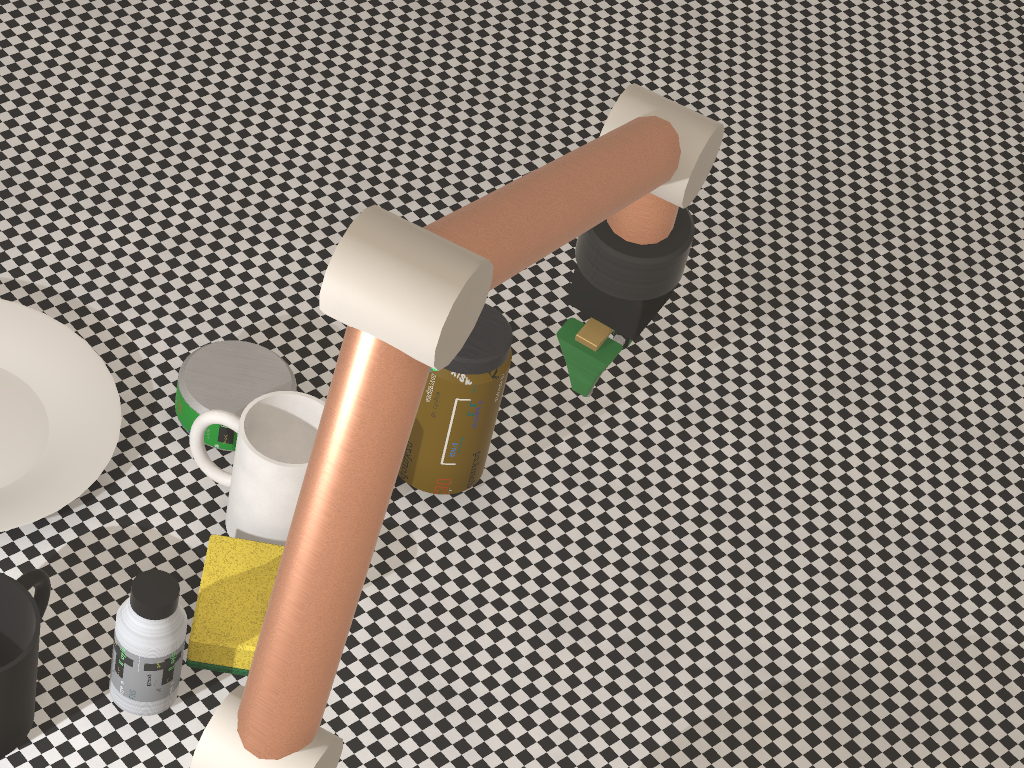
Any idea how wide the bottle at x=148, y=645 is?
Around 0.04 metres
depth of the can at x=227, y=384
Around 1.74 metres
